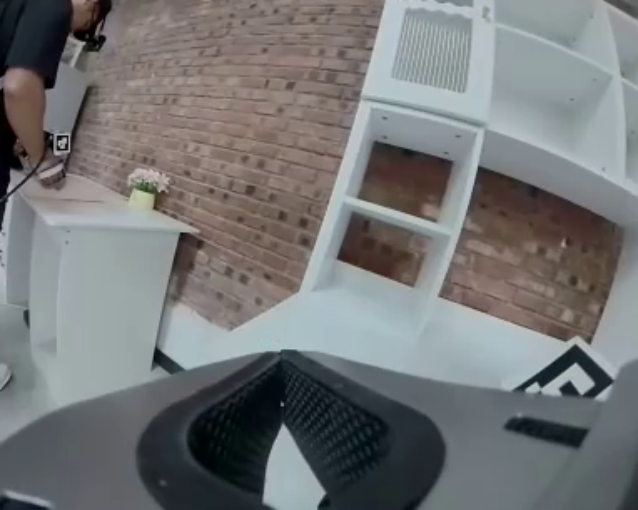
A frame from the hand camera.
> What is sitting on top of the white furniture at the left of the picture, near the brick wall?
Pink and white flowers in a yellow pot
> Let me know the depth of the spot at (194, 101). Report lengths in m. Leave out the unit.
0.978
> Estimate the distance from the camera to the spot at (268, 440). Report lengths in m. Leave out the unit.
0.093
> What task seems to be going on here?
A person seems to be working by hand at a white desk, but the exact task isn't clear.
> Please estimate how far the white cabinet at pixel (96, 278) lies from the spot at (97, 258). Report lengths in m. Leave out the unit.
0.071
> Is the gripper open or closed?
Partly open, tips close together
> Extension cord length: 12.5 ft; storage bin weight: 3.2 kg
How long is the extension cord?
The extension cord is 12.5 ft long.
